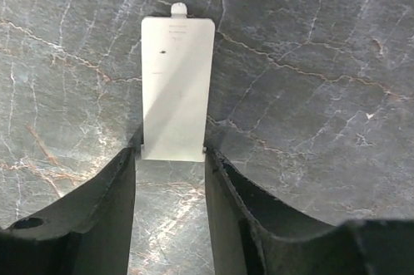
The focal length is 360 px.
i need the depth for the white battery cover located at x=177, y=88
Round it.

Somewhere near 0.13 m.

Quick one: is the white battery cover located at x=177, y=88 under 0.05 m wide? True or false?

True.

